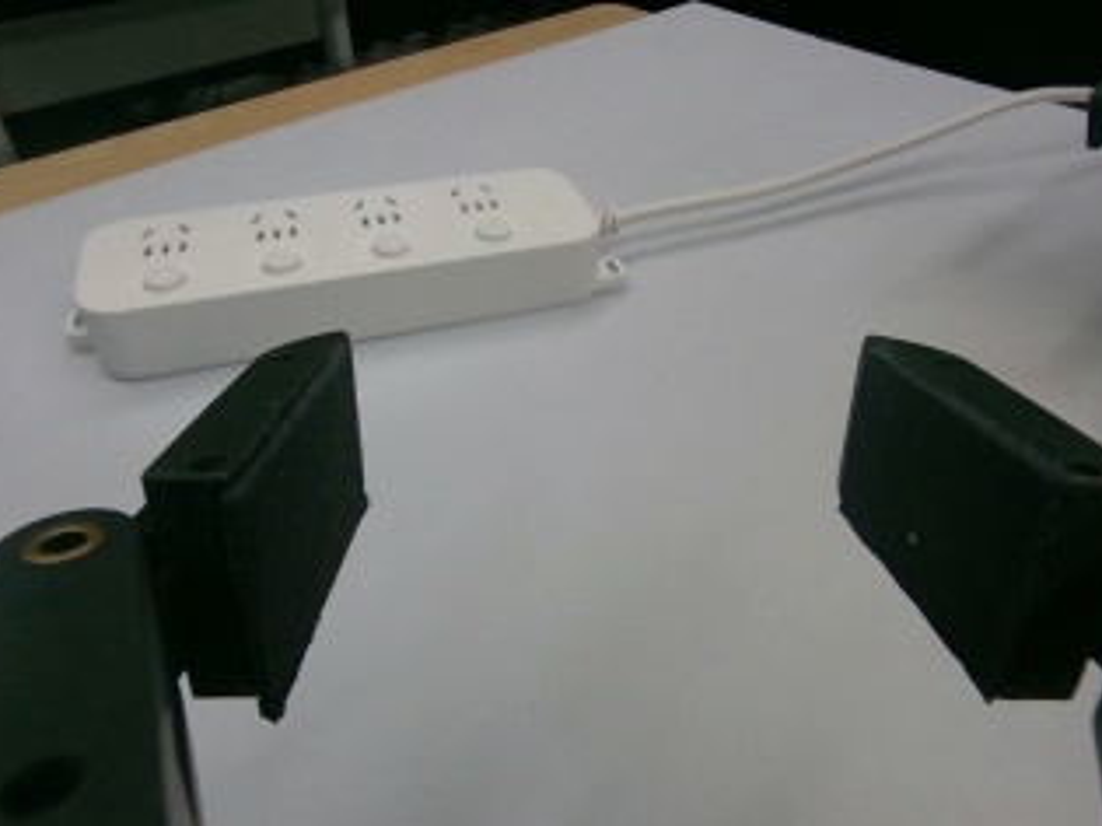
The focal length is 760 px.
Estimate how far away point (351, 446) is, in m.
0.11
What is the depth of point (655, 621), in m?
0.21
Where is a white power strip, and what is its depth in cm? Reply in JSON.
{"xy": [208, 285], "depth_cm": 27.7}
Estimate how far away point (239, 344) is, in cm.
28.7
